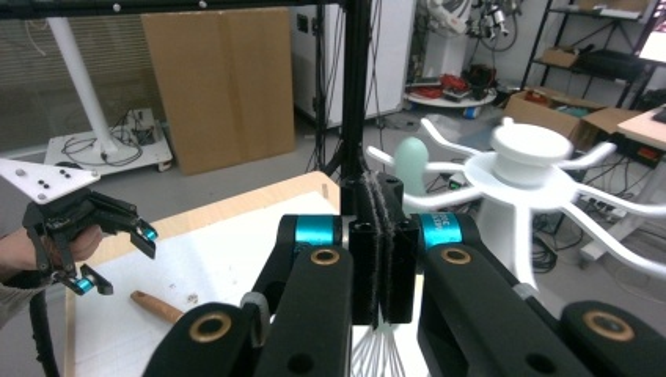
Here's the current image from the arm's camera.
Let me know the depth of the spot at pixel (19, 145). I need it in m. I'd say 2.175 metres.
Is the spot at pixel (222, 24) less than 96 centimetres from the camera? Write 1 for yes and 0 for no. 0
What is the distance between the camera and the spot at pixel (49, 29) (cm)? Approximately 196.5 centimetres.
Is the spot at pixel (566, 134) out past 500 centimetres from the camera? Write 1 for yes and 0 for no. 0
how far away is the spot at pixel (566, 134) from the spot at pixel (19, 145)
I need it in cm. About 353.5 centimetres apart.
